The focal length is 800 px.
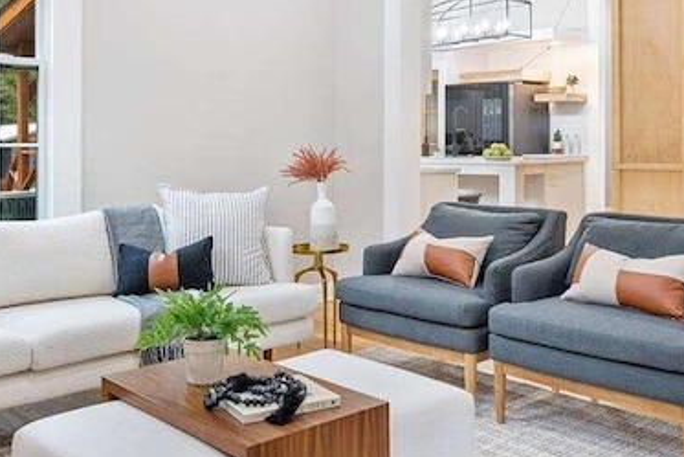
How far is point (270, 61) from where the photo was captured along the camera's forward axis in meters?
5.40

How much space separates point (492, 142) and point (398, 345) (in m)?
5.69

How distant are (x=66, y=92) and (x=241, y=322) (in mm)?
2532

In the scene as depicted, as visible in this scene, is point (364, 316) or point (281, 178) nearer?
point (364, 316)

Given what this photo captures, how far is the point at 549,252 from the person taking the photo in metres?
3.85

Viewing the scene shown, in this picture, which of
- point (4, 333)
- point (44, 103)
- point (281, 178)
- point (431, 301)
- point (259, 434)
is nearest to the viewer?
point (259, 434)

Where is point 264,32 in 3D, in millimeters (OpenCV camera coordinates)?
(-523, -1328, 5352)

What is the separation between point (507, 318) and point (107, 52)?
2722mm

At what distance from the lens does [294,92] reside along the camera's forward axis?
18.2ft

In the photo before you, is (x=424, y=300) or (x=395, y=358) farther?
(x=395, y=358)

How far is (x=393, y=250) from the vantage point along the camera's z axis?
423 centimetres

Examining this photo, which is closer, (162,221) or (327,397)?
(327,397)

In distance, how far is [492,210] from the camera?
412cm

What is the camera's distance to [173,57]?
4832 millimetres

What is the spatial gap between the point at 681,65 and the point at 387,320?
3.45m

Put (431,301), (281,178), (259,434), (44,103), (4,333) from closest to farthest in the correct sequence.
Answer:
(259,434)
(4,333)
(431,301)
(44,103)
(281,178)

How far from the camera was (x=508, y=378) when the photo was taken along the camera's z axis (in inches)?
158

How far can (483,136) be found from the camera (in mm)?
9189

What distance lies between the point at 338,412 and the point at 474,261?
1.77m

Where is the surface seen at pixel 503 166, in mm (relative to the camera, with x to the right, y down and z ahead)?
(1494, -582, 7491)

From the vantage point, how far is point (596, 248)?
11.5 feet

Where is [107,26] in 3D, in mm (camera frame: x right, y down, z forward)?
(-1346, -1156, 4490)

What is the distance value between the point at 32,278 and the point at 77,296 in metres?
0.24
